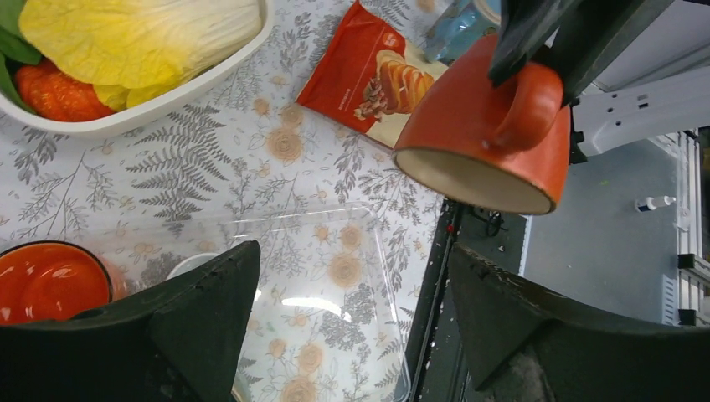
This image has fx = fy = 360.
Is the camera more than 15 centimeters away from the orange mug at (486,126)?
no
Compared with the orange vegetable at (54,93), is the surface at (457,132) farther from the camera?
no
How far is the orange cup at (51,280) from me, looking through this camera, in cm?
Somewhere near 32.3 centimeters.
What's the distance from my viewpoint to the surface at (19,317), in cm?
Its depth is about 30.3 centimeters.
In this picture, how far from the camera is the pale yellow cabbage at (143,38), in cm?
It's 32.3 centimeters away.
